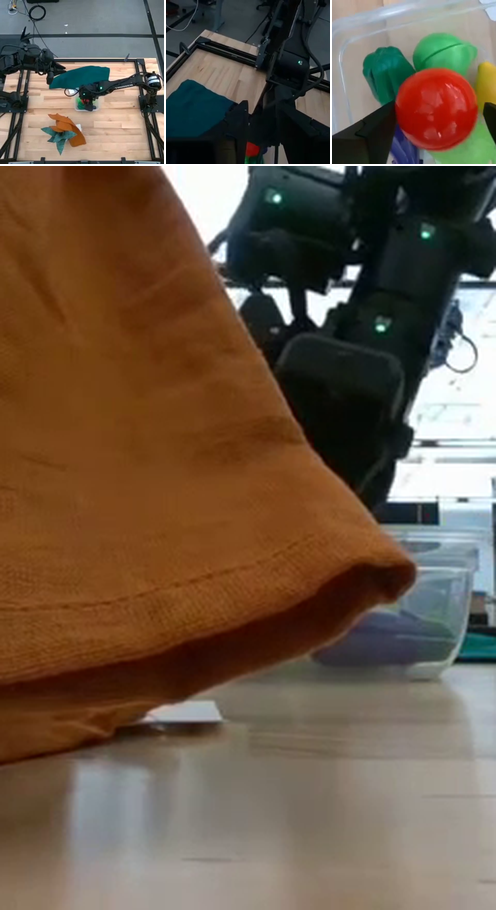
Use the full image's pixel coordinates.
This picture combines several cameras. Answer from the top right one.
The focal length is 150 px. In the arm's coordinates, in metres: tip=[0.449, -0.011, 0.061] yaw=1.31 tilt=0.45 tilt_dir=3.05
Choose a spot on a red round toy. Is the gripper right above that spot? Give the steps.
Red round toy: pixel (436, 107)
Going straight down, the gripper lands at: (439, 108)
Gap right in the picture ≈ -0.002 m
Gap up in the picture ≈ 0.004 m
Picture right, in the arm's axes = (cos(yaw), sin(yaw)) = (cos(1.31), sin(1.31)) = (0.258, 0.966)
Picture up, in the arm's axes = (-sin(yaw), cos(yaw)) = (-0.966, 0.258)
Move = gap right · picture right + gap up · picture up = -0.002 · (0.258, 0.966) + 0.004 · (-0.966, 0.258) = (-0.004, -0.001) m
Target = tip + move = (0.449, -0.011) + (-0.004, -0.001) = (0.445, -0.012) m
Distance to move = √((-0.004)² + (-0.001)²) = 0.004 m
Lined up (within 0.02 m)? 0.004 < 0.02, so yes
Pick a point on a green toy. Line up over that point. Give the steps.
Green toy: pixel (383, 73)
Going straight down, the gripper lands at: (439, 108)
Gap right in the picture ≈ -0.041 m
Gap up in the picture ≈ 0.026 m
Picture right, in the arm's axes = (cos(yaw), sin(yaw)) = (cos(1.31), sin(1.31)) = (0.258, 0.966)
Picture up, in the arm's axes = (-sin(yaw), cos(yaw)) = (-0.966, 0.258)
Move = gap right · picture right + gap up · picture up = -0.041 · (0.258, 0.966) + 0.026 · (-0.966, 0.258) = (-0.036, -0.033) m
Target = tip + move = (0.449, -0.011) + (-0.036, -0.033) = (0.413, -0.044) m
Distance to move = √((-0.036)² + (-0.033)²) = 0.049 m
Lined up already (within 0.02 m)? 0.049 ≥ 0.02, so no
